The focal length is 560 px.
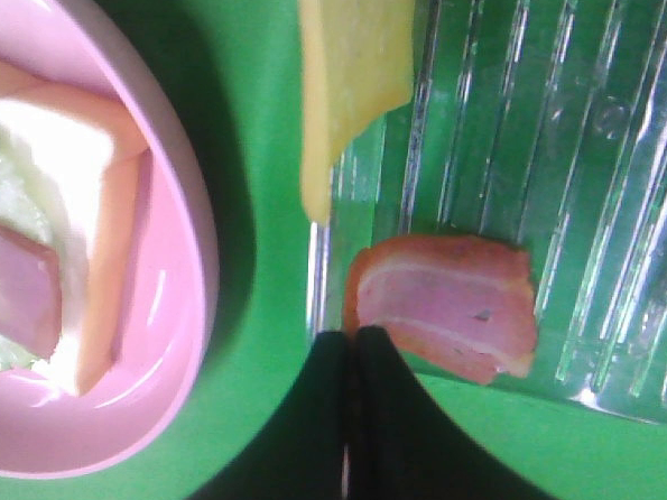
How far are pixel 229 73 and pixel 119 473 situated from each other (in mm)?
188

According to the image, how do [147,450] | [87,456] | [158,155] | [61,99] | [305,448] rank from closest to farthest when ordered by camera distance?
[305,448] → [158,155] → [61,99] → [87,456] → [147,450]

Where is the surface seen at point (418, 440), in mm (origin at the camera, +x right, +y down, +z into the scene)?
(12, 26, 77)

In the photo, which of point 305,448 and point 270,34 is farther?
point 270,34

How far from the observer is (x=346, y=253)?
0.595 feet

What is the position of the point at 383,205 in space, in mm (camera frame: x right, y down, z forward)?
(15, -14, 170)

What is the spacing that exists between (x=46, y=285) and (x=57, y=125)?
1.91 inches

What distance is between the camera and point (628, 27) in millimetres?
135

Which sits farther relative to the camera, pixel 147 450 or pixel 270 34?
pixel 147 450

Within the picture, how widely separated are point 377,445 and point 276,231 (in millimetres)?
110

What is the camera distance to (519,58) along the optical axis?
0.14m

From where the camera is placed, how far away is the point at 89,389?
0.698ft

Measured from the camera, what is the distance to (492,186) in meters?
0.16

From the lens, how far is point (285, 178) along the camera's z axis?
0.573 feet

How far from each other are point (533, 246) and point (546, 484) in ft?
0.30

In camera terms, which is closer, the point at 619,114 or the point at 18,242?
the point at 619,114

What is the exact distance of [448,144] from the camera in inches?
6.22

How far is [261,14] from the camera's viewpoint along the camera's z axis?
0.15 meters

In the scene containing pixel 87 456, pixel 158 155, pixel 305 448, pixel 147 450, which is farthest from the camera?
pixel 147 450

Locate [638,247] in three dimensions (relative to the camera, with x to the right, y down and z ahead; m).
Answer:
(0.086, -0.001, 0.157)

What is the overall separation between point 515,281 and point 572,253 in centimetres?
1.8

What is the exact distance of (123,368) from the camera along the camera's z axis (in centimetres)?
21.7

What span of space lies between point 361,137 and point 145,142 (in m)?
0.07
